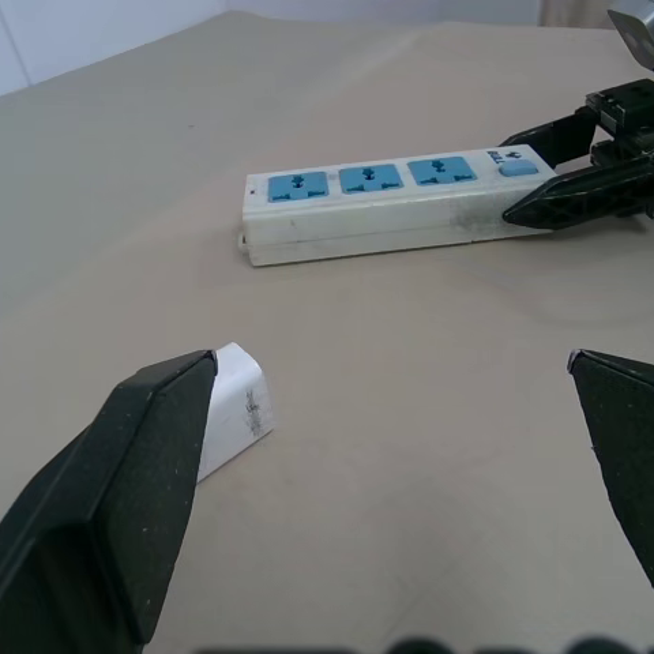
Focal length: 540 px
I'm curious how long the power strip at <447, 198> is. (in centimeters) No need to be exact.
About 15 centimeters.
